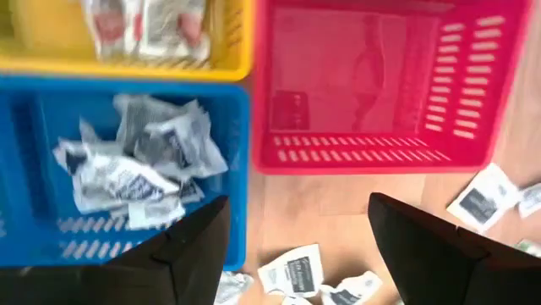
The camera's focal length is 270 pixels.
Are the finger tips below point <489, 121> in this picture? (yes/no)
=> yes
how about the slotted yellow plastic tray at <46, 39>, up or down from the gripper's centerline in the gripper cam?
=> up
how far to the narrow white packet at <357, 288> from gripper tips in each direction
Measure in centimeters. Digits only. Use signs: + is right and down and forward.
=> [7.3, 15.8, 11.0]
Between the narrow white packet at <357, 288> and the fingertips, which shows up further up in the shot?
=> the fingertips
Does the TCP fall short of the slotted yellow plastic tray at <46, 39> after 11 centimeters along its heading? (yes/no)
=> no
